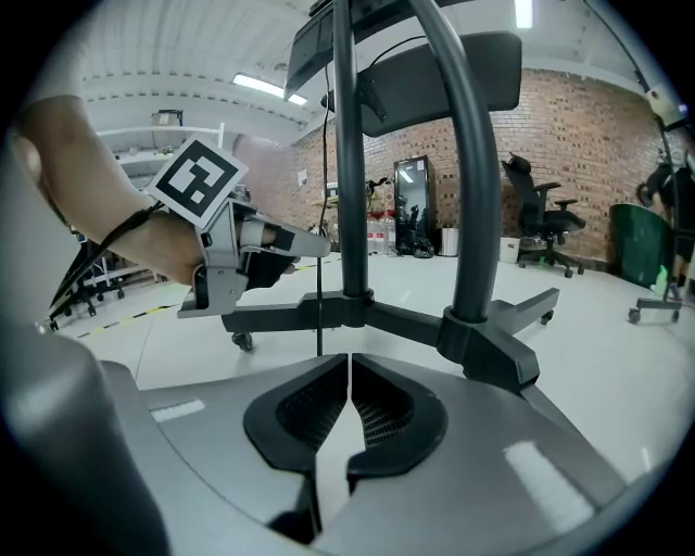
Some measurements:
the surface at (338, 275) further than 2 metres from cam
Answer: No.
